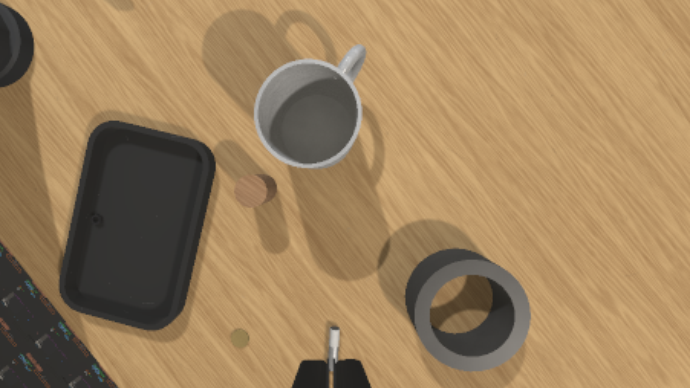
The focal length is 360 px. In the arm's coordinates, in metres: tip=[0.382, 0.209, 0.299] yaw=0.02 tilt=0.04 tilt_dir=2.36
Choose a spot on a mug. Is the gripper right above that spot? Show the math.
Mug: pixel (311, 110)
Where the gripper would land: (337, 218)
Gap right in the image ~ -0.026 m
Gap up in the image ~ 0.112 m
Image right, in the arm's axes = (cos(yaw), sin(yaw)) = (cos(0.02), sin(0.02)) = (1.000, 0.020)
Image up, in the arm's axes = (-sin(yaw), cos(yaw)) = (-0.020, 1.000)
Move = gap right * image right + gap up * image up = -0.026 * (1.000, 0.020) + 0.112 * (-0.020, 1.000) = (-0.028, 0.111) m
Target = tip + move = (0.382, 0.209) + (-0.028, 0.111) = (0.354, 0.320) m
Length of the move = sqrt((-0.028)**2 + 0.111**2) = 0.114 m
Lined up (within 0.02 m)? 0.114 >= 0.02, so no
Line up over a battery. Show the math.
Battery: pixel (334, 345)
Where the gripper would land: (337, 218)
Gap right in the image ~ -0.005 m
Gap up in the image ~ -0.132 m
Image right, in the arm's axes = (cos(yaw), sin(yaw)) = (cos(0.02), sin(0.02)) = (1.000, 0.020)
Image up, in the arm's axes = (-sin(yaw), cos(yaw)) = (-0.020, 1.000)
Move = gap right * image right + gap up * image up = -0.005 * (1.000, 0.020) + (-0.132) * (-0.020, 1.000) = (-0.002, -0.132) m
Target = tip + move = (0.382, 0.209) + (-0.002, -0.132) = (0.380, 0.077) m
Length of the move = sqrt((-0.002)**2 + (-0.132)**2) = 0.132 m
Lined up before moving (within 0.02 m)? 0.132 >= 0.02, so no
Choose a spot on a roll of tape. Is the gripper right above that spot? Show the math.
Roll of tape: pixel (482, 338)
Where the gripper would land: (337, 218)
Gap right in the image ~ 0.141 m
Gap up in the image ~ -0.116 m
Image right, in the arm's axes = (cos(yaw), sin(yaw)) = (cos(0.02), sin(0.02)) = (1.000, 0.020)
Image up, in the arm's axes = (-sin(yaw), cos(yaw)) = (-0.020, 1.000)
Move = gap right * image right + gap up * image up = 0.141 * (1.000, 0.020) + (-0.116) * (-0.020, 1.000) = (0.143, -0.113) m
Target = tip + move = (0.382, 0.209) + (0.143, -0.113) = (0.525, 0.096) m
Length of the move = sqrt(0.143**2 + (-0.113)**2) = 0.182 m
Lined up (within 0.02 m)? 0.182 >= 0.02, so no
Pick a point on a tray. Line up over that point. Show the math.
Tray: pixel (136, 225)
Where the gripper would land: (337, 218)
Gap right in the image ~ -0.215 m
Gap up in the image ~ -0.007 m
Image right, in the arm's axes = (cos(yaw), sin(yaw)) = (cos(0.02), sin(0.02)) = (1.000, 0.020)
Image up, in the arm's axes = (-sin(yaw), cos(yaw)) = (-0.020, 1.000)
Move = gap right * image right + gap up * image up = -0.215 * (1.000, 0.020) + (-0.007) * (-0.020, 1.000) = (-0.215, -0.011) m
Target = tip + move = (0.382, 0.209) + (-0.215, -0.011) = (0.167, 0.198) m
Length of the move = sqrt((-0.215)**2 + (-0.011)**2) = 0.215 m
Lined up before moving (within 0.02 m)? 0.215 >= 0.02, so no
